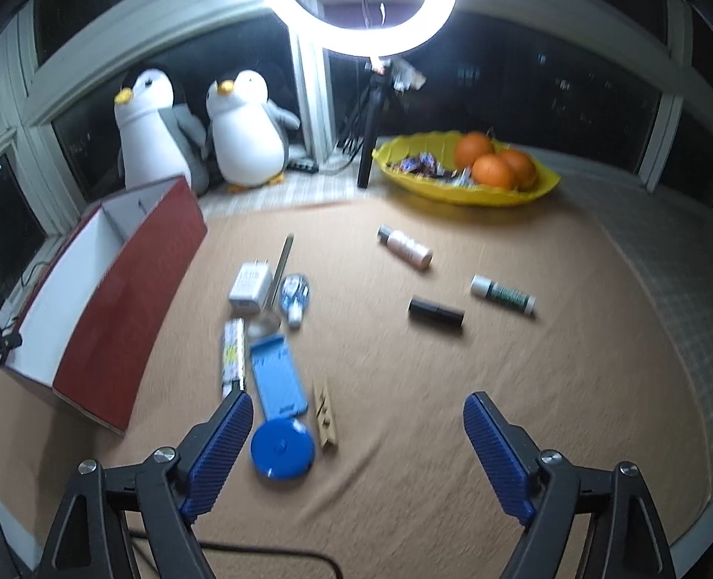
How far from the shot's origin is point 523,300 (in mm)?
274

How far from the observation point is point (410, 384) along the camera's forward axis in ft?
0.789

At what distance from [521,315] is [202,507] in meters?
0.308

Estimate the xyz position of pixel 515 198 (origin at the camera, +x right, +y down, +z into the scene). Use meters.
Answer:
(0.218, -0.129, 0.363)

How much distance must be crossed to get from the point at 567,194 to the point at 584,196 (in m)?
0.046

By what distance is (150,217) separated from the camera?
0.899 ft

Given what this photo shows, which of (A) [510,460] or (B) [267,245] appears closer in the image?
(A) [510,460]

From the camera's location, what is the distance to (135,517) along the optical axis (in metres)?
0.156

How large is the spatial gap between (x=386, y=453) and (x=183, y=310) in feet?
0.877

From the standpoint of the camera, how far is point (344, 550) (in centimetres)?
15.2

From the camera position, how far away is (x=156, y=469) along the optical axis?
0.057m

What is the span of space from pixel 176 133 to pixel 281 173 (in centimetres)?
21.0

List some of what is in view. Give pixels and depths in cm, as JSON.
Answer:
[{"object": "disc", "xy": [281, 450], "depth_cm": 19.5}]

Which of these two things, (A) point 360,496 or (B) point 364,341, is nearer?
(A) point 360,496

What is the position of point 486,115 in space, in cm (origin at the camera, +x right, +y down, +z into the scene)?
(26.4, -36.3, 50.5)

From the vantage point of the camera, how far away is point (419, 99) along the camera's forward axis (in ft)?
1.610

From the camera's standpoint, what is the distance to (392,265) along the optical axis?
336 millimetres
